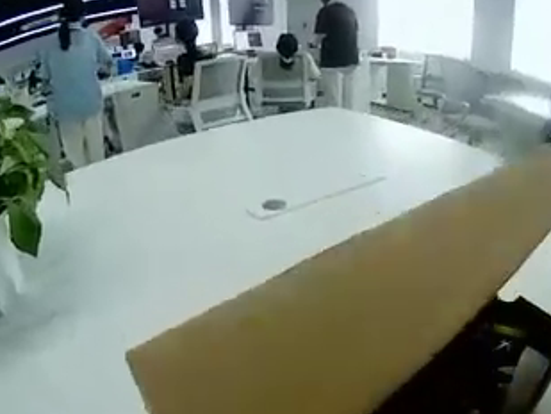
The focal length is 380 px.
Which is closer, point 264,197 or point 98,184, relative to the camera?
point 264,197

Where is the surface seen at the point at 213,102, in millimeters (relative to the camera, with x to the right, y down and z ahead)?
(-441, -758, 2606)

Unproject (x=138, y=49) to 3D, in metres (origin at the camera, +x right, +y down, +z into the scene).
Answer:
(-2.227, -2.699, 5.567)

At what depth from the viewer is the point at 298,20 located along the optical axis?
5855mm

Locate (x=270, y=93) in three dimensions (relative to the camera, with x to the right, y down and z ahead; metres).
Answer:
(-0.052, -1.052, 3.371)

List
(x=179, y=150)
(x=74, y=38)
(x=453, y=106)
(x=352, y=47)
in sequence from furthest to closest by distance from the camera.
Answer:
(x=352, y=47), (x=453, y=106), (x=74, y=38), (x=179, y=150)

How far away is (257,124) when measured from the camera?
118.0 centimetres

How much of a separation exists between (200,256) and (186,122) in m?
2.293

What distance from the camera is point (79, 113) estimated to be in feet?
7.800

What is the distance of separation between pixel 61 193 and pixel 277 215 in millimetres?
545

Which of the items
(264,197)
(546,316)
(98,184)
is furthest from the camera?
(98,184)

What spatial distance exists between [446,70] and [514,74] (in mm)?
809

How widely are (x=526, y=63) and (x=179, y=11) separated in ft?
11.883

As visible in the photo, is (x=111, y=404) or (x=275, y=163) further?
(x=275, y=163)

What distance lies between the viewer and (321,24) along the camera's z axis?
327.9 cm

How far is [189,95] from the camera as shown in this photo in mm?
2517

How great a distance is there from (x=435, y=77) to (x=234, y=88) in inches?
99.29

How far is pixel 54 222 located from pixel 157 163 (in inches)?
12.09

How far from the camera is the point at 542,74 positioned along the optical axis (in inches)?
126.87

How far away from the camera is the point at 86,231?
0.609 metres

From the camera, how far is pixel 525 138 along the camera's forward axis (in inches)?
77.21

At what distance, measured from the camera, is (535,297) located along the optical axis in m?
0.393

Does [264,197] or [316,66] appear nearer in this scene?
[264,197]
